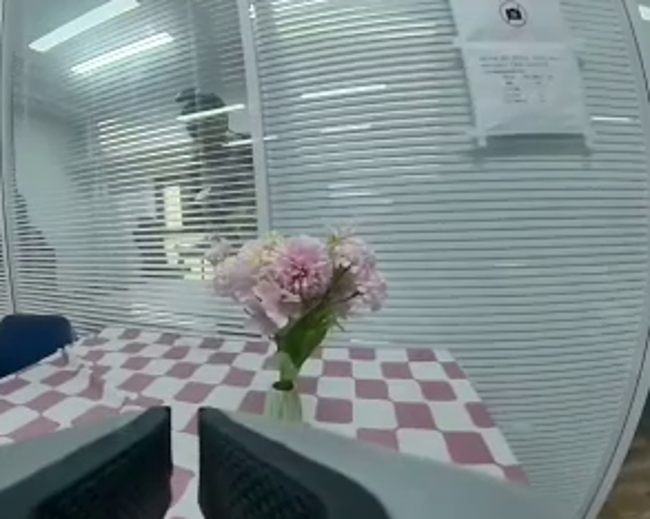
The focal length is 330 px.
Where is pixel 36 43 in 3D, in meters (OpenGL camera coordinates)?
(-1.019, 0.871, -0.799)

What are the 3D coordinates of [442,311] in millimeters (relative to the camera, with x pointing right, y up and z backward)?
(293, -126, -875)

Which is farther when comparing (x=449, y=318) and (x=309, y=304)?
(x=449, y=318)

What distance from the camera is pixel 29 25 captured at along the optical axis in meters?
0.79

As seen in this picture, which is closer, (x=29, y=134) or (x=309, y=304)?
(x=309, y=304)

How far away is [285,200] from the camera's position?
0.86 m

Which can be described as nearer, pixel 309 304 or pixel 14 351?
pixel 309 304

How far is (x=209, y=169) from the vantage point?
85.1 cm

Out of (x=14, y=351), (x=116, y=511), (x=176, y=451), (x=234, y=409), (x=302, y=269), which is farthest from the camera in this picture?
(x=14, y=351)

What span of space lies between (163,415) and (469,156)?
883 millimetres

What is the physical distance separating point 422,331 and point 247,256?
0.66 metres

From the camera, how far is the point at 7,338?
2.315ft

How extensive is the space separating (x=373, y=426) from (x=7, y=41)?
1827mm

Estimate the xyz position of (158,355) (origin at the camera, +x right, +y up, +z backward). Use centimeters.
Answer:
(-40.6, -25.7, -76.1)

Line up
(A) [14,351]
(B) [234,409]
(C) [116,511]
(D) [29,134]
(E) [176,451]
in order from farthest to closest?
(D) [29,134]
(A) [14,351]
(B) [234,409]
(E) [176,451]
(C) [116,511]

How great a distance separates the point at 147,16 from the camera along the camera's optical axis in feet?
2.58

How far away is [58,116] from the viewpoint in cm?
84.2

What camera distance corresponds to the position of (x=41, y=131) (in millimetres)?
852

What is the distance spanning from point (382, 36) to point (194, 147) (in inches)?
22.61

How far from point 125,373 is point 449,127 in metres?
0.96

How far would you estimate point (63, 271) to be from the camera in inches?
36.18

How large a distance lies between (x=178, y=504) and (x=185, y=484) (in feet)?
0.12

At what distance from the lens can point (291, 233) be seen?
0.87 metres
